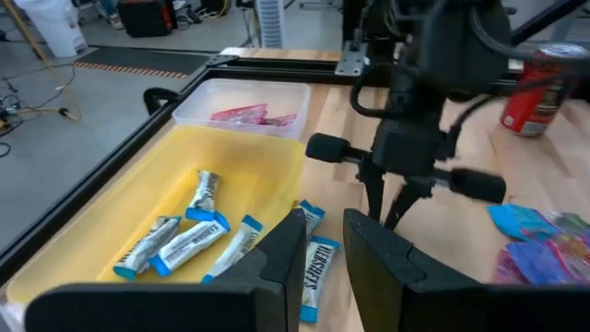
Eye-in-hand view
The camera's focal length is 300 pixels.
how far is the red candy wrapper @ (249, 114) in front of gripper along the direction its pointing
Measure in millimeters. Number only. 385
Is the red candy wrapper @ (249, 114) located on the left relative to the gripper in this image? Yes
